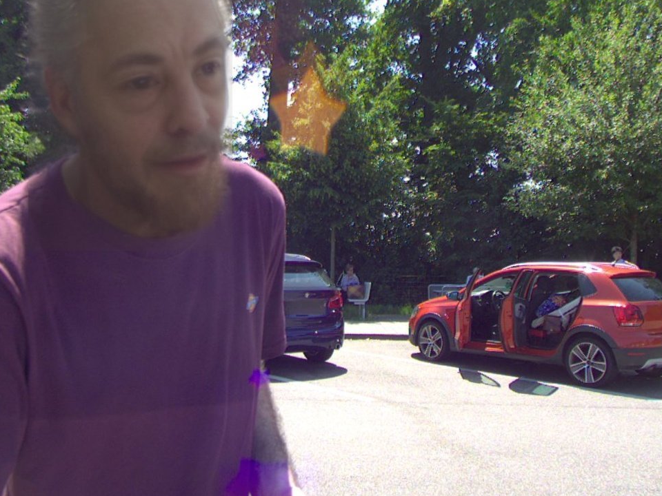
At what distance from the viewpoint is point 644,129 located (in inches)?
744

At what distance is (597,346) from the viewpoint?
852cm

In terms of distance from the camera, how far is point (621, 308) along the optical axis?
8.35 metres

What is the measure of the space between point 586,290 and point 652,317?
80 centimetres

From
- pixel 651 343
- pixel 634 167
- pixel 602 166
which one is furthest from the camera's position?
pixel 634 167

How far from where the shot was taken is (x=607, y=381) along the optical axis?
330 inches

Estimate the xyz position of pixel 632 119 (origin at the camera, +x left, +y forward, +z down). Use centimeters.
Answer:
(-834, 1847, -318)

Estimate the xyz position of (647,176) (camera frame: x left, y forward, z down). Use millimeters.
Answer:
(-8123, 17221, -1644)

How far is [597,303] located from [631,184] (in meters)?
9.87

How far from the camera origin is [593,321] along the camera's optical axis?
854 cm

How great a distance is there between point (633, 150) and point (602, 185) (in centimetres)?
223

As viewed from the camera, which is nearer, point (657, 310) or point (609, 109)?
point (657, 310)

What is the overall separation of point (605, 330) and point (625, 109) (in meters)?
9.11

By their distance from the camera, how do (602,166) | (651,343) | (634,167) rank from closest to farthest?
(651,343), (602,166), (634,167)

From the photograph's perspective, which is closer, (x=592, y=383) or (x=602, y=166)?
(x=592, y=383)

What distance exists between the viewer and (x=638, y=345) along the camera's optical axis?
27.0 feet

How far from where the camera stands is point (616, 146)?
17.0 m

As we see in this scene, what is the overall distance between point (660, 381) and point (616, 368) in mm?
835

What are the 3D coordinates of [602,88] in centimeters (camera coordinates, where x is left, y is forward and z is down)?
(-736, 1797, -386)

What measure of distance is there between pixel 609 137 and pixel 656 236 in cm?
655

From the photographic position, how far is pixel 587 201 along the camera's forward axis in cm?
1819

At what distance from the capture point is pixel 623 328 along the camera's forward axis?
833cm
